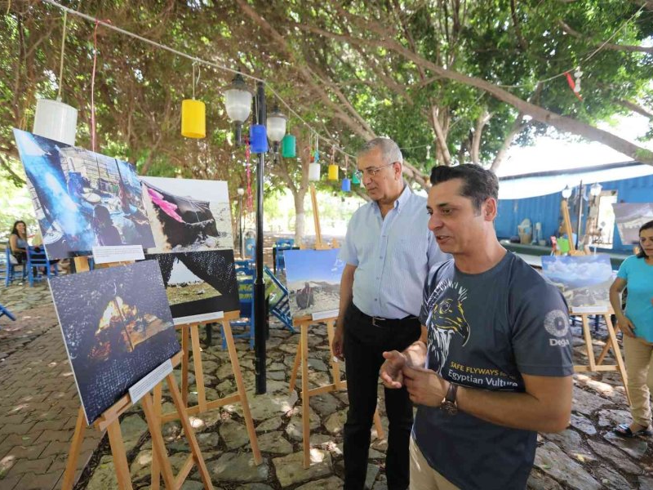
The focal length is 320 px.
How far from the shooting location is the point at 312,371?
417 centimetres

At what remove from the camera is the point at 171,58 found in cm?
677

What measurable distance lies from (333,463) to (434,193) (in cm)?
245

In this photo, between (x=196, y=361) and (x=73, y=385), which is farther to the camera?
(x=73, y=385)

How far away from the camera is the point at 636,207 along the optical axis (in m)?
4.27

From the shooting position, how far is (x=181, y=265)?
2536 mm

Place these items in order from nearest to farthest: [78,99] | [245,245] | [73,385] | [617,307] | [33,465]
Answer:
[33,465], [617,307], [73,385], [78,99], [245,245]

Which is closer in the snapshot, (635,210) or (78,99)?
(635,210)

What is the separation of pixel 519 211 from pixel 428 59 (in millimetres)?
11916

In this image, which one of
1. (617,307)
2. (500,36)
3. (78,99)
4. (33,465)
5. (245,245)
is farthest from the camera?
(245,245)

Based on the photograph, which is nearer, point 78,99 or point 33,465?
point 33,465

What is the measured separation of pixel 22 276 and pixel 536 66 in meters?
13.7

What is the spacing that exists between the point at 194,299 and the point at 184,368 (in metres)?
0.67

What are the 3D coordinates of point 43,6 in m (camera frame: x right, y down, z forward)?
(-4.55, -3.84, 5.11)

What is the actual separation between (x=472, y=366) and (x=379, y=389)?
277cm

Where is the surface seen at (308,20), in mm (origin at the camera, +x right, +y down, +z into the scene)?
(-305, -3696, 5275)

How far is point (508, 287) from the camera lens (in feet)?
3.53

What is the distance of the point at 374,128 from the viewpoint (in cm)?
998

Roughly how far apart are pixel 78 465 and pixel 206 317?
1.53m

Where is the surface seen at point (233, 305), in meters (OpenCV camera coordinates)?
(-0.79, 0.52, 2.73)

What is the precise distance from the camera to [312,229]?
35.1 metres

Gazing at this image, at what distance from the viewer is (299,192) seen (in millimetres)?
15006

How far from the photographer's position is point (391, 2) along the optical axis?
527cm
